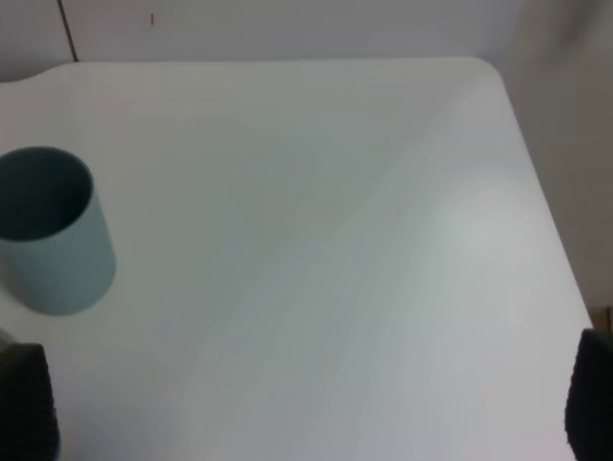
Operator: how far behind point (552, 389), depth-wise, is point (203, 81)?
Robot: Just about 6.3 inches.
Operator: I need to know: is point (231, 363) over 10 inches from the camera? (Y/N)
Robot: Y.
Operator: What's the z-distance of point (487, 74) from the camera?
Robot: I'd say 24.3 inches.
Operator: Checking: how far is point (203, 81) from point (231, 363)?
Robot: Approximately 10.9 inches.
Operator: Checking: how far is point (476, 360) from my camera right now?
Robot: Depth: 17.3 inches.
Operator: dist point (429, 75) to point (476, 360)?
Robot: It's about 11.3 inches.
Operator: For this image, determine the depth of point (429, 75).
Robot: 24.1 inches, roughly.
